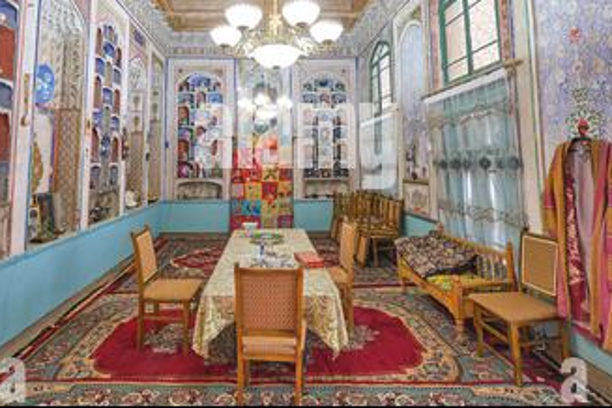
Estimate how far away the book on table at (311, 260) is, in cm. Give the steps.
Opposite edges: (295, 259), (323, 259)
Real size ≈ 24.7 cm
Size in pixels = 323 − 295 = 28 px
Focal length ≈ 350 px
Distance from the camera = focal length × real size / size in pixels = 350 × 24.7 / 28 = 308.8 cm
